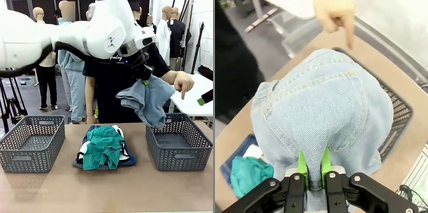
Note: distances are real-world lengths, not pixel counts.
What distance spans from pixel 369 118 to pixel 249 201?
0.126 metres

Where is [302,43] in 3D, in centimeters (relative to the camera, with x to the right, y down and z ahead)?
(-18.1, -61.8, 147.6)

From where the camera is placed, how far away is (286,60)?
153.2 cm

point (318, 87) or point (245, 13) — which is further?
point (245, 13)

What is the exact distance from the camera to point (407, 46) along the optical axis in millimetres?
1481

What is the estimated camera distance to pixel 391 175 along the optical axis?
46.9 centimetres

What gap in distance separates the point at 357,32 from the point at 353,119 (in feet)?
5.911

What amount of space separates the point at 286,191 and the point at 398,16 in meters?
1.720

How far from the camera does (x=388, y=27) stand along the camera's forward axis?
148.1 cm

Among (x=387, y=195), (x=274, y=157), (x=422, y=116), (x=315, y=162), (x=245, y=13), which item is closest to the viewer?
(x=387, y=195)

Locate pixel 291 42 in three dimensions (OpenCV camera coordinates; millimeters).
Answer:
(-278, -618, 1452)

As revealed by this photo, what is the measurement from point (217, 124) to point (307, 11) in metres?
1.327

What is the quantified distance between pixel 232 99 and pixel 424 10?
5.211 ft

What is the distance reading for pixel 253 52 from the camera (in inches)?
60.59

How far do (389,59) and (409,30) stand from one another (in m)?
0.396

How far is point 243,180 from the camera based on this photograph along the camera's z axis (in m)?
0.376

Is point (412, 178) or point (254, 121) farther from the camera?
point (412, 178)

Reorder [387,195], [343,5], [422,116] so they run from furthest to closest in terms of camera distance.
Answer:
1. [422,116]
2. [343,5]
3. [387,195]

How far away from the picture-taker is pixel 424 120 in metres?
0.524

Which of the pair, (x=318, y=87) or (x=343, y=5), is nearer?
(x=318, y=87)

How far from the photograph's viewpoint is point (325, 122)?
0.414 feet

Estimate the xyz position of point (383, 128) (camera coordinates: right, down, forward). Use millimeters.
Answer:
(70, 24, 171)

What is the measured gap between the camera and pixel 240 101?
0.664 m
